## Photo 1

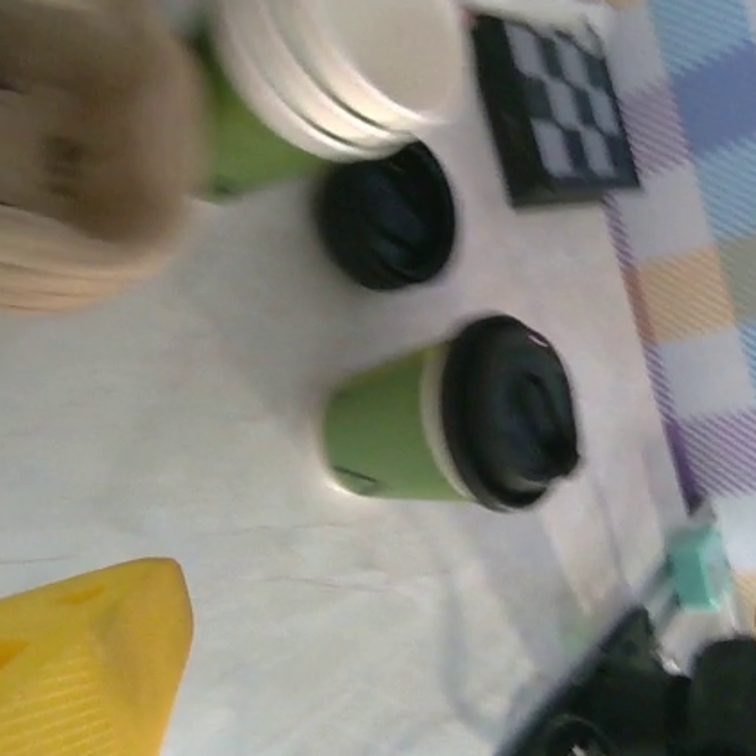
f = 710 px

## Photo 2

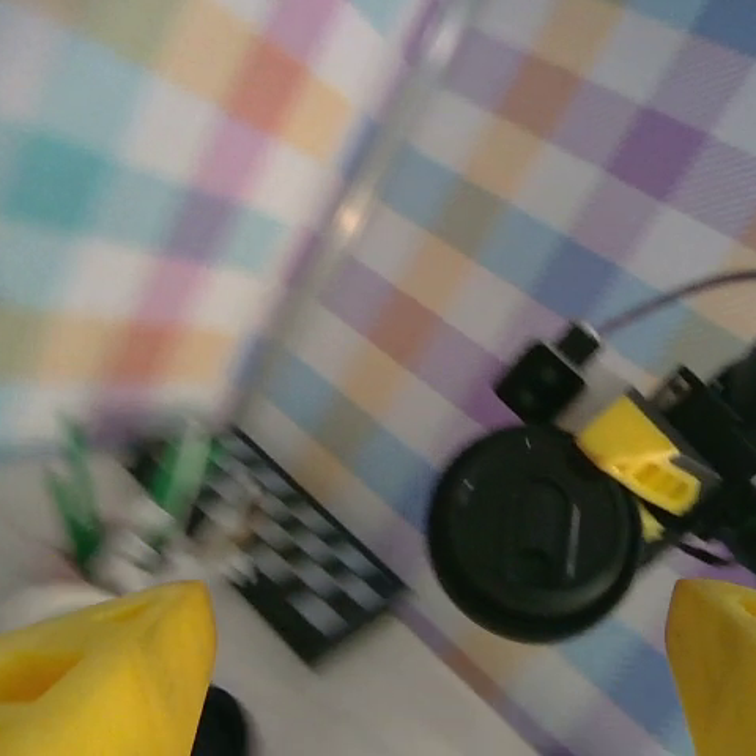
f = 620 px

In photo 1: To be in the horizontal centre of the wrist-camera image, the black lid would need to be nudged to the left.
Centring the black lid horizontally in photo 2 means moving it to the left.
